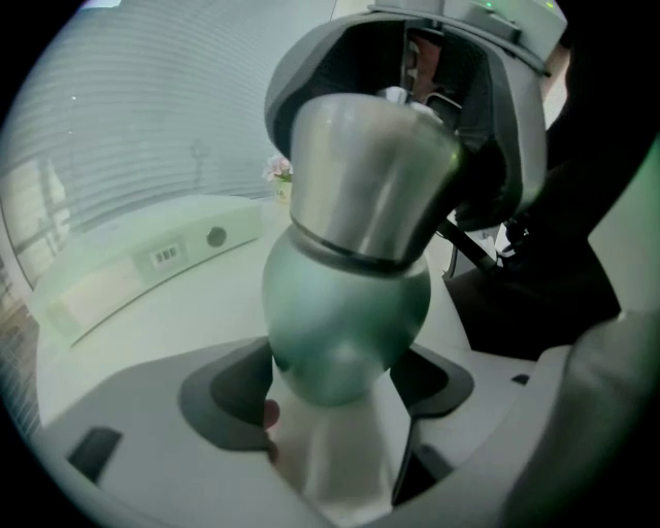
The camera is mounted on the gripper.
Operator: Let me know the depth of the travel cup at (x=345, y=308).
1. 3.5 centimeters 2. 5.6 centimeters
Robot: 2
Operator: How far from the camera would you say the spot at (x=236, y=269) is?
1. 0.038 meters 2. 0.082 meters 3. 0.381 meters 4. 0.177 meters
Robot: 4
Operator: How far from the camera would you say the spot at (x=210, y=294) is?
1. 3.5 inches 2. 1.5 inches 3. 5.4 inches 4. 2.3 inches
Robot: 3
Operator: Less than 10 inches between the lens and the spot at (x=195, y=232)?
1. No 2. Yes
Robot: 2
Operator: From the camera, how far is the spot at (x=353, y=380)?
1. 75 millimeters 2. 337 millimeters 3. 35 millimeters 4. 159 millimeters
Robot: 1
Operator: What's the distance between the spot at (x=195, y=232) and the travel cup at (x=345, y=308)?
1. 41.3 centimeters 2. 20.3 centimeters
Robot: 2
